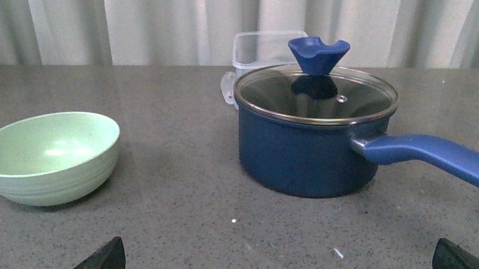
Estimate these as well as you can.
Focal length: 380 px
Camera view: the green bowl at [49, 159] left or right of the gripper?
Left
In the approach direction, what's the distance between the fingertips and the green bowl at [49, 159] (centimeters)?
Roughly 28.8 centimetres
